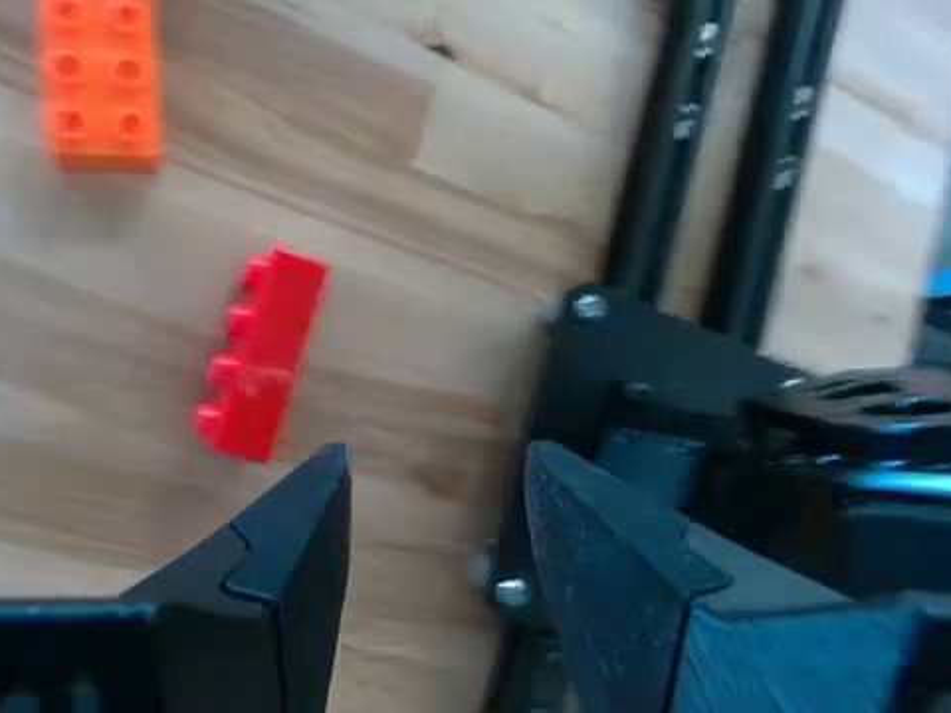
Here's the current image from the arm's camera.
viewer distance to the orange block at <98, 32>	188 mm
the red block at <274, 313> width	22 mm
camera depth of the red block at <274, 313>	197 mm
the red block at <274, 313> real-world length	63 mm
